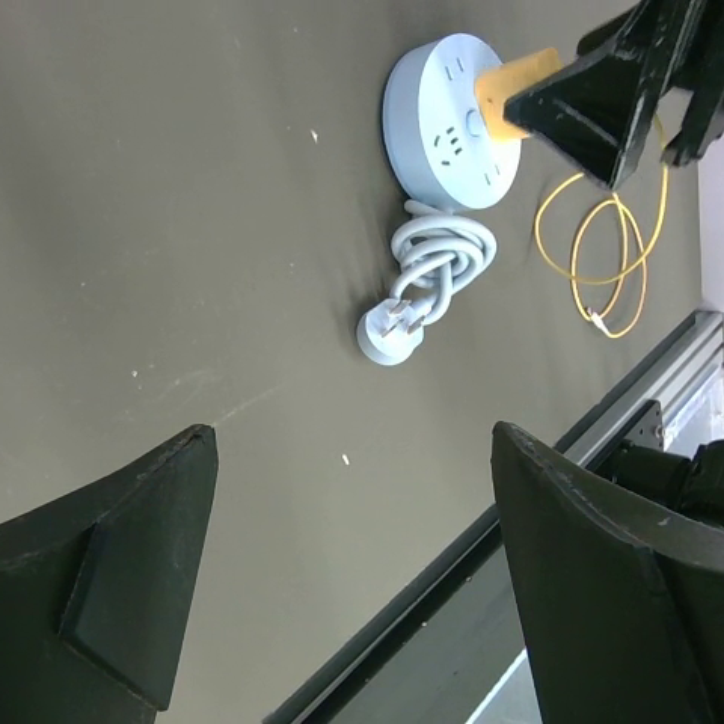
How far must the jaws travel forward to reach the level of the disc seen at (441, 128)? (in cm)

23.6

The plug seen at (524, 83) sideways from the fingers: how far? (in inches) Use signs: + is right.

+3.8

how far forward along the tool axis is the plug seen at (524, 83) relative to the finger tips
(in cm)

25.2

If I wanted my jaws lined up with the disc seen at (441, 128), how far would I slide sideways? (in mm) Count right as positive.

+49

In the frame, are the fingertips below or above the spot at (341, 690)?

above

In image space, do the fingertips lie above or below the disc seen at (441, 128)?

below

